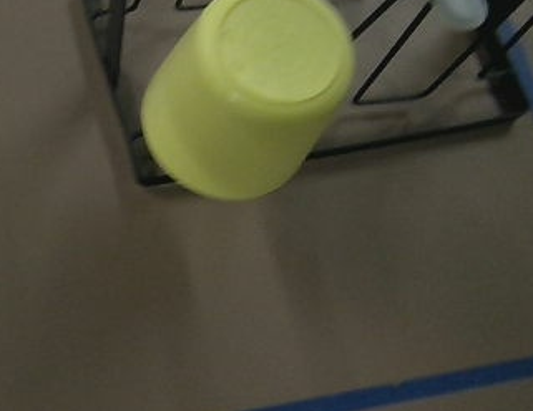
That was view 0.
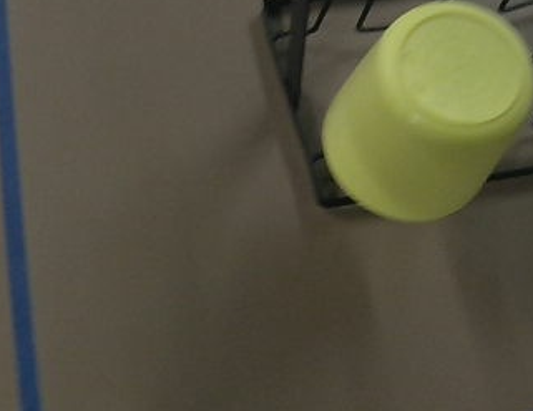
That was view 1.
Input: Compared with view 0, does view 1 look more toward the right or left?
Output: Left.
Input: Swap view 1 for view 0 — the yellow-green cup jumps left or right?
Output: Left.
